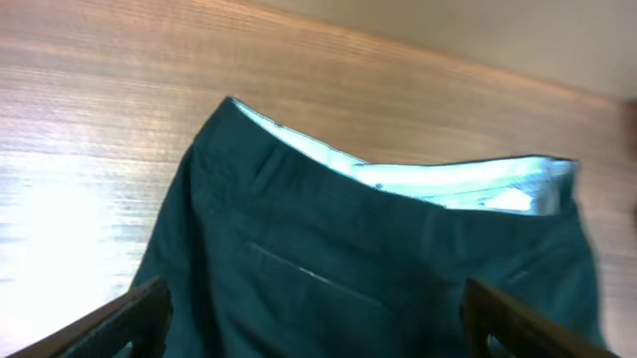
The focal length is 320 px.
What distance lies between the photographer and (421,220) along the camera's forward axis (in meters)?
0.324

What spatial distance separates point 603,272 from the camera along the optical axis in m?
0.386

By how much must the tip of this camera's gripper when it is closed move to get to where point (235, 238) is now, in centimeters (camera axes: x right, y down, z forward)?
(-6.8, 1.4, 16.8)

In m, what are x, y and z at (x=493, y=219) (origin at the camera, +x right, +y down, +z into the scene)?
(0.190, 0.044, 0.352)

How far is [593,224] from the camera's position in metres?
0.399

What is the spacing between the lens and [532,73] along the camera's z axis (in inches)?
16.68

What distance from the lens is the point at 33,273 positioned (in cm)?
23.6

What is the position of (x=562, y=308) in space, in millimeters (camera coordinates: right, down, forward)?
(268, 143, 352)

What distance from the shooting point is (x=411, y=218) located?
12.62 inches

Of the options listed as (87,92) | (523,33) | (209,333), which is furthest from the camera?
(523,33)

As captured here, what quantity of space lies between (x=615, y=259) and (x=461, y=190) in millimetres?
233

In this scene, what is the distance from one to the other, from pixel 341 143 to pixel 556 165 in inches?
10.98

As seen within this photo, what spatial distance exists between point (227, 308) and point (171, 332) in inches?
1.62

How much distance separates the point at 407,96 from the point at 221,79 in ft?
0.656

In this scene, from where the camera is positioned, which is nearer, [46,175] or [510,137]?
[46,175]

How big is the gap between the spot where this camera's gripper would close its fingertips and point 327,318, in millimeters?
196

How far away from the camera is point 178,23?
30.8 centimetres

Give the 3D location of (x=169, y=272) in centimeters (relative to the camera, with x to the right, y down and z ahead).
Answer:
(-11.3, 7.0, 24.1)

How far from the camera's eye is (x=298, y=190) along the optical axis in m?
0.291

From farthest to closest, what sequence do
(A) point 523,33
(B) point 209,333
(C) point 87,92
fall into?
(A) point 523,33 > (C) point 87,92 > (B) point 209,333

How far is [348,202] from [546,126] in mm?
300

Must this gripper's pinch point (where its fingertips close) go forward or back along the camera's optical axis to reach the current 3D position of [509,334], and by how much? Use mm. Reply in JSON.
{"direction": "back", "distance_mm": 22}

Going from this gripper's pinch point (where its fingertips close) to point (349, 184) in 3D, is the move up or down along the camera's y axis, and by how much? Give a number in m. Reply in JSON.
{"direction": "up", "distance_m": 0.029}

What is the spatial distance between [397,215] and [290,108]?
14.9 centimetres

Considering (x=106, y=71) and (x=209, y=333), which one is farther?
(x=106, y=71)

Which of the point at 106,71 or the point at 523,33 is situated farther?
the point at 523,33

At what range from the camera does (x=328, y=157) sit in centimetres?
31.8
